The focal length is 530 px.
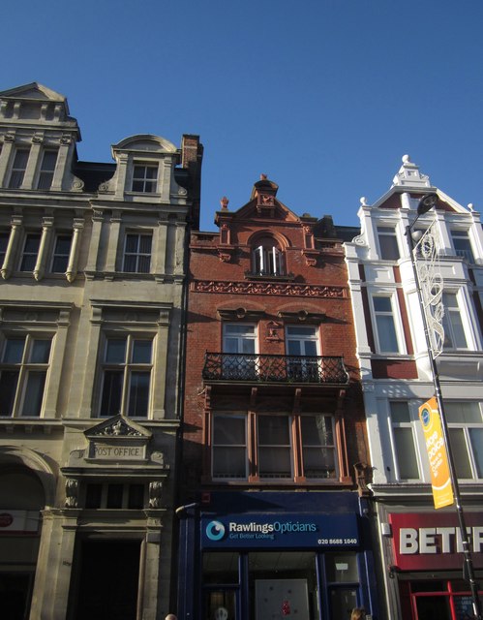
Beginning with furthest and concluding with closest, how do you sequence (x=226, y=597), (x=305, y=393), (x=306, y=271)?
(x=306, y=271) > (x=305, y=393) > (x=226, y=597)

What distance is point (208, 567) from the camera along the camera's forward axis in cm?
1477

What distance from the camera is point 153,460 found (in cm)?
1541

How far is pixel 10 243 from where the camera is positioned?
19.0 metres

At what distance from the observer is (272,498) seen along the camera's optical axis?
15.6 metres

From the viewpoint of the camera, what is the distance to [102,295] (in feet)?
60.2

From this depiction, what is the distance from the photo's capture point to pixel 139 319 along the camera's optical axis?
18109mm

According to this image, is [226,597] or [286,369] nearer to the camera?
[226,597]

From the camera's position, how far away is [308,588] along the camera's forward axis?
1488 centimetres

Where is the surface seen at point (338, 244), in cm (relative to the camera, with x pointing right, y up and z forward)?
(382, 258, 2092)

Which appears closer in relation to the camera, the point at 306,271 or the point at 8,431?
the point at 8,431

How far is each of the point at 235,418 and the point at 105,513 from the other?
15.7 ft

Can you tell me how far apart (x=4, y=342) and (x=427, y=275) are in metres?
14.5

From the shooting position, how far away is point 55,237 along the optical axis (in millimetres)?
19734

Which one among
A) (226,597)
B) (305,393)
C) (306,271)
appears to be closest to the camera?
(226,597)

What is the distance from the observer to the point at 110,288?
18578 mm

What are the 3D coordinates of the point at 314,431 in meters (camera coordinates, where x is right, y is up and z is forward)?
(2.35, -3.94, 17.19)

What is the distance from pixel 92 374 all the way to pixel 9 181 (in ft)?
29.4

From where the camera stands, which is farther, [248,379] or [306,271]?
[306,271]

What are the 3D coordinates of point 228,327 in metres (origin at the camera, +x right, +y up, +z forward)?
(-0.44, -0.63, 18.75)

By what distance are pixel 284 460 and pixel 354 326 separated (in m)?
5.45

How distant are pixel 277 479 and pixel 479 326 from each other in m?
9.28

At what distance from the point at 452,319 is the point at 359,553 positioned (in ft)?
29.3
